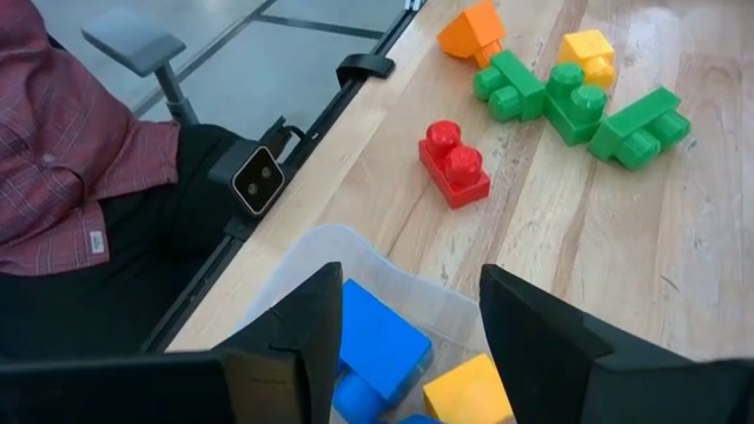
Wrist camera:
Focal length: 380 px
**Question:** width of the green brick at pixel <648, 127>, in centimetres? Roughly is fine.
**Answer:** Approximately 4 centimetres

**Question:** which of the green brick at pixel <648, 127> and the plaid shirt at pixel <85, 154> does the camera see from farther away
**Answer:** The plaid shirt

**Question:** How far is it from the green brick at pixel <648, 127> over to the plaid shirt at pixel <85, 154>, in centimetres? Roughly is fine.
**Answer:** Approximately 68 centimetres

